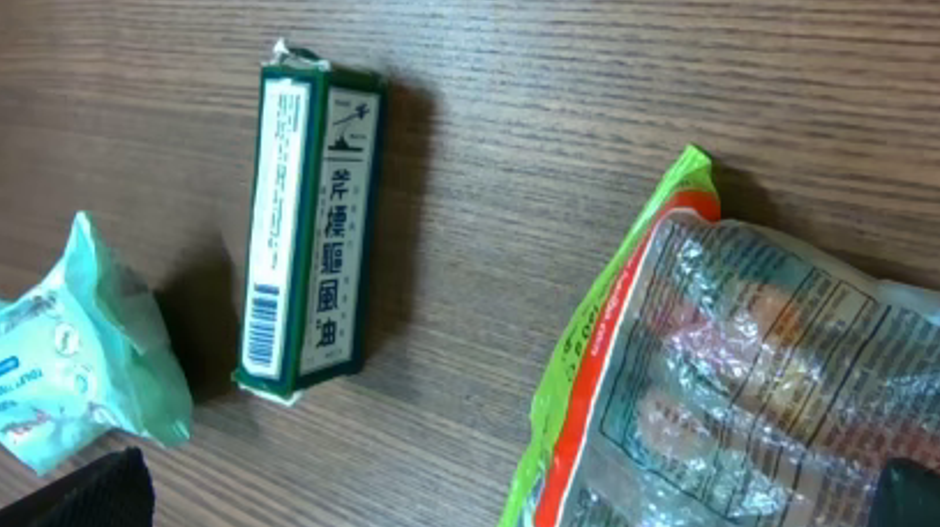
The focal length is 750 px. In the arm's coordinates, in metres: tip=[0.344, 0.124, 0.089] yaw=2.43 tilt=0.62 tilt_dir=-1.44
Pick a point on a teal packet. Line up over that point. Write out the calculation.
Teal packet: pixel (63, 370)
Where the gripper would land: (658, 383)
Gap right in the image ≈ -0.204 m
Gap up in the image ≈ -0.021 m
Image right, in the arm's axes = (cos(yaw), sin(yaw)) = (cos(2.43), sin(2.43)) = (-0.757, 0.653)
Image up, in the arm's axes = (-sin(yaw), cos(yaw)) = (-0.653, -0.757)
Move = gap right × image right + gap up × image up = -0.204 × (-0.757, 0.653) + (-0.021) × (-0.653, -0.757) = (0.168, -0.117) m
New position = tip + move = (0.344, 0.124) + (0.168, -0.117) = (0.512, 0.007) m
Length of the move = √(0.168² + (-0.117)²) = 0.205 m
Lined up already (within 0.02 m)? 0.205 ≥ 0.02, so no
